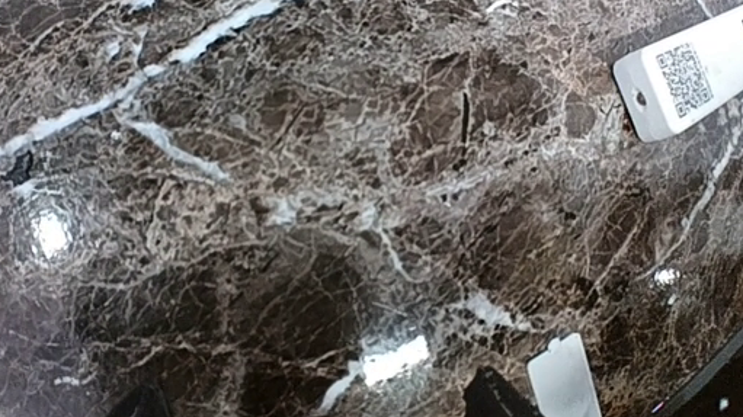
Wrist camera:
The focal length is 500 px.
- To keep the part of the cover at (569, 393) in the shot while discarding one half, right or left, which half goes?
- Left.
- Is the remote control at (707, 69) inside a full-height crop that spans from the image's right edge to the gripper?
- Yes.
